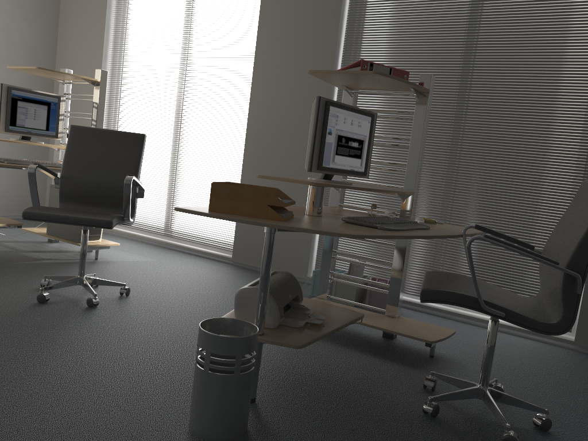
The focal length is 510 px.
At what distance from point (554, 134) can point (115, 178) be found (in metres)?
2.91

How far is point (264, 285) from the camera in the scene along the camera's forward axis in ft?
6.45

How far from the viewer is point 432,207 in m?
3.82

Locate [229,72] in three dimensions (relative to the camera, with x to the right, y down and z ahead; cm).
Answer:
(-62, -142, 488)

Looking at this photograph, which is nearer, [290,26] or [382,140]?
[382,140]

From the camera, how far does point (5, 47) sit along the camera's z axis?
5380 mm

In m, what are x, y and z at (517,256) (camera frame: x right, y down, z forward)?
(1.55, 0.25, 3.54)

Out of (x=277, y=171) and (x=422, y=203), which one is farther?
(x=277, y=171)

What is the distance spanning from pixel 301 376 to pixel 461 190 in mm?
2052

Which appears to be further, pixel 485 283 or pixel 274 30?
pixel 274 30

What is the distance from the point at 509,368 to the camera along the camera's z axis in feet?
9.18

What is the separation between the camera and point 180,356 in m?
2.40

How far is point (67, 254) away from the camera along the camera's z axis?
4.27m

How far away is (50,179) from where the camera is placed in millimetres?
6002

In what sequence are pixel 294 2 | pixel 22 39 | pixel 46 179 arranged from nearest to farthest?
pixel 294 2, pixel 22 39, pixel 46 179

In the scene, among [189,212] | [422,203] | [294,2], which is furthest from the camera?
[294,2]

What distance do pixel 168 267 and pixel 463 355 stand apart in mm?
2427

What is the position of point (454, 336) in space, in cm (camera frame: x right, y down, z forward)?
(103, 75, 328)

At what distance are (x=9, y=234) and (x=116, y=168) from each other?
2.19 meters

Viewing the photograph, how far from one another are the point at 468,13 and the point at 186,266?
2963 millimetres

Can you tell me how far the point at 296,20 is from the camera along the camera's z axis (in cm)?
429

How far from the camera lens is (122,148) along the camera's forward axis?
3.33m

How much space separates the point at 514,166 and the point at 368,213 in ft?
4.29
